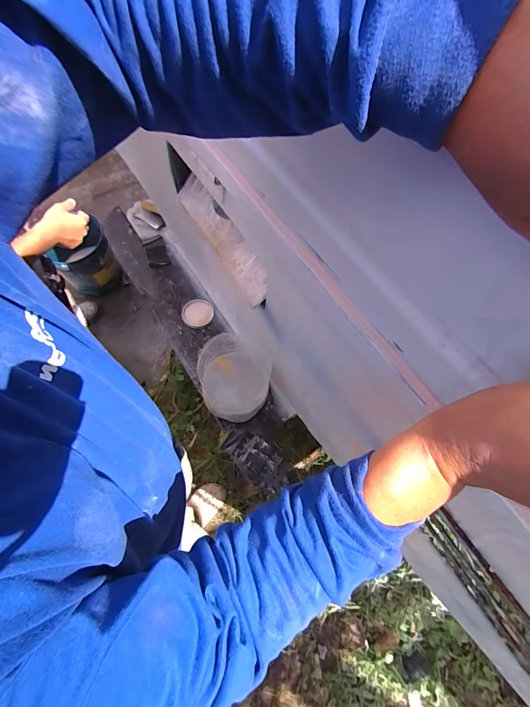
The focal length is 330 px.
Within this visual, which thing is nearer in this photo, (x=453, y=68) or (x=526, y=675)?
(x=453, y=68)

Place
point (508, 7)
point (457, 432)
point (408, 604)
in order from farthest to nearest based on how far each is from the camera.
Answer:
point (408, 604), point (457, 432), point (508, 7)

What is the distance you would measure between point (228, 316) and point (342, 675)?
123.7 cm

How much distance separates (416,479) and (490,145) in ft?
0.684

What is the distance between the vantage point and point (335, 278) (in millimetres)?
432

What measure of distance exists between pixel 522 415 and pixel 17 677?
0.999ft

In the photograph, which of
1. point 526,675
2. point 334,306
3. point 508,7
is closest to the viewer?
point 508,7

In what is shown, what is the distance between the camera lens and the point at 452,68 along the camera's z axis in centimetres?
15.4

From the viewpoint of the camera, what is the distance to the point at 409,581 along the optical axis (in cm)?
115.7

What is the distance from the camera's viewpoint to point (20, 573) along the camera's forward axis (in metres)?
0.185

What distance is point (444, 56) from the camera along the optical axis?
15.3 cm

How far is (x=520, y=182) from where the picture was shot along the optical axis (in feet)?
0.515

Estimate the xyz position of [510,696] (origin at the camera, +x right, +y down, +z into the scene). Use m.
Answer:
(0.798, 1.112, 1.086)

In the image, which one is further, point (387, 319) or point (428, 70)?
point (387, 319)

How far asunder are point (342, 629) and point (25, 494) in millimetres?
1388

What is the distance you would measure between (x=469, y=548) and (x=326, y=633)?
1.001m

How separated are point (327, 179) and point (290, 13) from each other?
17.5cm

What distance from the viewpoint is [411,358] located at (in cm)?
38.0

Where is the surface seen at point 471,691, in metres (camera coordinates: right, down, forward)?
(0.673, 1.100, 1.091)

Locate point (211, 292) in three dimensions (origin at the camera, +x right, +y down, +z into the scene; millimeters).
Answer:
(-170, -191, 1056)

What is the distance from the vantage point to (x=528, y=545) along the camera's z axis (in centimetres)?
34.8

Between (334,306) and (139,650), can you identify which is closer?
(139,650)

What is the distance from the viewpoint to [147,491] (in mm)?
388
